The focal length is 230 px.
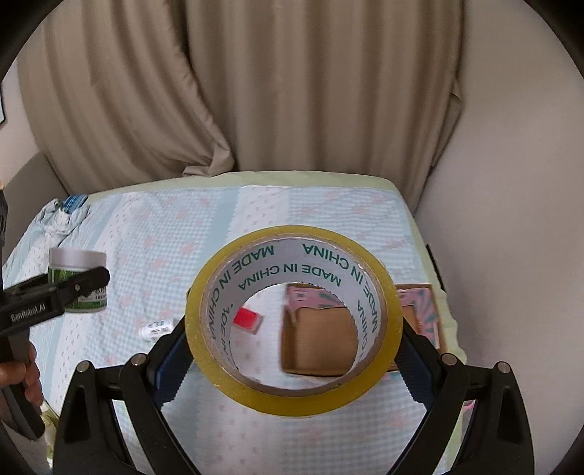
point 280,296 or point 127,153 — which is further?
point 127,153

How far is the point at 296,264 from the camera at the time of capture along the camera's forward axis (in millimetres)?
117

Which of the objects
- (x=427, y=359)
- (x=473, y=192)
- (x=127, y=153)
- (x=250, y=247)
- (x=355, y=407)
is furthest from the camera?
(x=127, y=153)

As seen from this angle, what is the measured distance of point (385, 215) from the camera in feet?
2.16

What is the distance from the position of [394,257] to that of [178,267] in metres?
0.60

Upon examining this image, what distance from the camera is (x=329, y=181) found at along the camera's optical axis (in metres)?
0.78

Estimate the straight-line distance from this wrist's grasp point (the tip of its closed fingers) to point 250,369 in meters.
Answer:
0.36

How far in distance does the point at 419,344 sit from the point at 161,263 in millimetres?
664

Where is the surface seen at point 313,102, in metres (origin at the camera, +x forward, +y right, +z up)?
(0.659, 0.071, 0.514)

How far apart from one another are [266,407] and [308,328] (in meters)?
0.42

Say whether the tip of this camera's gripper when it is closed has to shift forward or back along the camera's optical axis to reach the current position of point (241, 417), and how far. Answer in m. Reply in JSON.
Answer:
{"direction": "forward", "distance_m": 0.214}

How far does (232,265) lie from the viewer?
10.2 centimetres

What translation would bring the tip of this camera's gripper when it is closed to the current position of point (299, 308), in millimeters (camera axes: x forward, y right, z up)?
(358, 12, -94)

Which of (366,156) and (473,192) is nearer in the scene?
(473,192)

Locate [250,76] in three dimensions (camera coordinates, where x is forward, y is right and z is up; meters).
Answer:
(0.574, -0.142, 0.577)

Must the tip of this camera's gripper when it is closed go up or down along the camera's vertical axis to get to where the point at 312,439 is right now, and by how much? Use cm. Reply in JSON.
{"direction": "down", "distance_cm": 32.1}

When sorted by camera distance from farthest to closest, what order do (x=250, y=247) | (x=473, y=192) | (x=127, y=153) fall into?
(x=127, y=153) > (x=473, y=192) > (x=250, y=247)

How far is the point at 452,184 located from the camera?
0.62m

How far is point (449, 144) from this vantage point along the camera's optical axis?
1.954 ft

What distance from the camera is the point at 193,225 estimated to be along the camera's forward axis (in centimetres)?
66.3

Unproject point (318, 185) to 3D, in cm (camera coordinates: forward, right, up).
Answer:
(76.6, 9.0, 22.9)

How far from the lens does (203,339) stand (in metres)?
0.08

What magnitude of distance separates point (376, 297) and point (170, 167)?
3.566 feet

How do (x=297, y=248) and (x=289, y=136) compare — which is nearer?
(x=297, y=248)

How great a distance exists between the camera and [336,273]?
11.2 centimetres

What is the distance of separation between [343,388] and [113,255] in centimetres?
82.6

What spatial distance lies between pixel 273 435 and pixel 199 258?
0.48 meters
